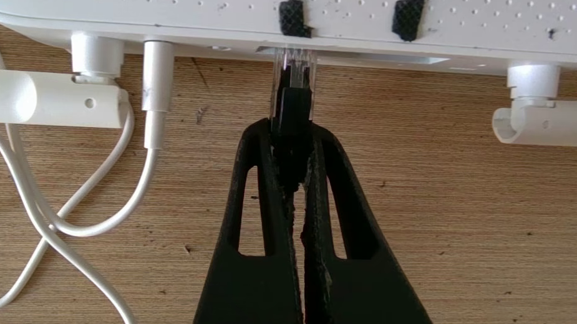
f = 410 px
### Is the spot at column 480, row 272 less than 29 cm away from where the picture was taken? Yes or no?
Yes

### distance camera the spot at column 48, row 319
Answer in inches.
5.8 in

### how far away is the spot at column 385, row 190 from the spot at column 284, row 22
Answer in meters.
0.087 m

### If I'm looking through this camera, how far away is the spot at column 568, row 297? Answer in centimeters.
18.2 cm

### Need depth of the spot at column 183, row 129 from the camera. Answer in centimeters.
14.7 cm

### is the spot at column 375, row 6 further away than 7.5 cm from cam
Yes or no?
Yes

